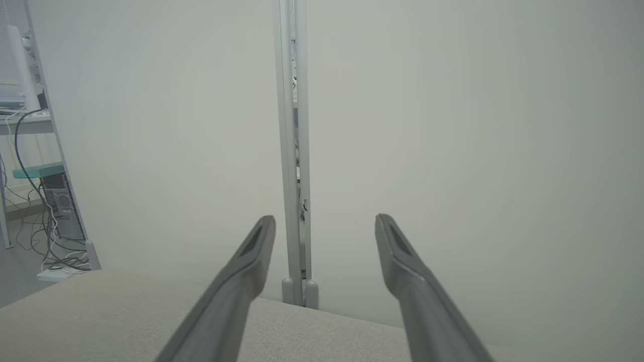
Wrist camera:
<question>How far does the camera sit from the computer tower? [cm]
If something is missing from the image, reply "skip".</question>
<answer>117.9 centimeters</answer>
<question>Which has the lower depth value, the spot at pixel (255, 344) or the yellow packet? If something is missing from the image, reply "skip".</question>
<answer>skip</answer>
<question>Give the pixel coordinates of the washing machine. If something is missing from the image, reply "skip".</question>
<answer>skip</answer>
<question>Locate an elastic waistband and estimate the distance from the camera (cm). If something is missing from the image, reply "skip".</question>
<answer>skip</answer>
